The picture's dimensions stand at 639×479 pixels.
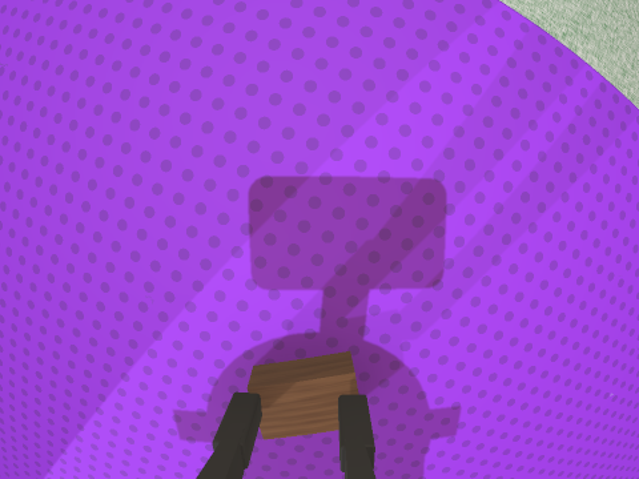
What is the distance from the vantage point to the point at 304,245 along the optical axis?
123 mm

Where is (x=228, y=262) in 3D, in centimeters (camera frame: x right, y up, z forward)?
(-3.0, -0.8, 12.4)

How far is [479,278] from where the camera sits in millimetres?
127

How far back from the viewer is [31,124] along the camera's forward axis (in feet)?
0.370

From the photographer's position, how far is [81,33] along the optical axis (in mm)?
108

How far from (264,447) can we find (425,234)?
4.09 inches

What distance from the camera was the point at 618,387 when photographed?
140 millimetres

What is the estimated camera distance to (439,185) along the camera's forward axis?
12.1 cm

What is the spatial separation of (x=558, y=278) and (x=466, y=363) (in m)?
0.049

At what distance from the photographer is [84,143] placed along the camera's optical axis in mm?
115

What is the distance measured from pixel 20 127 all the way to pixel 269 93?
100mm

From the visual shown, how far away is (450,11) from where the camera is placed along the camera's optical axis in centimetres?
11.0

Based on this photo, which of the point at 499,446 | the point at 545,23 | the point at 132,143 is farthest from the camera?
the point at 545,23

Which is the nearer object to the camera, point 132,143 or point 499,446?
point 132,143

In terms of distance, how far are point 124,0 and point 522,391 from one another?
0.217 meters

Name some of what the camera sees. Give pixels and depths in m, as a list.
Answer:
- block (302, 394): 0.116 m

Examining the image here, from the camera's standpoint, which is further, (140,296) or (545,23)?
(545,23)

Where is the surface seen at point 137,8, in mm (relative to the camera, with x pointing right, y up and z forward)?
(-64, 80, 107)
